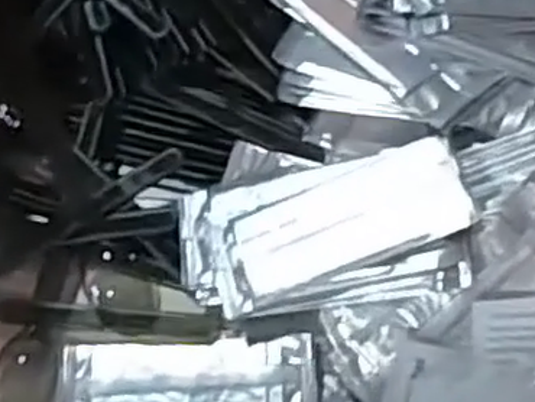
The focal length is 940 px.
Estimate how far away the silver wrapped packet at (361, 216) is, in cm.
44.2
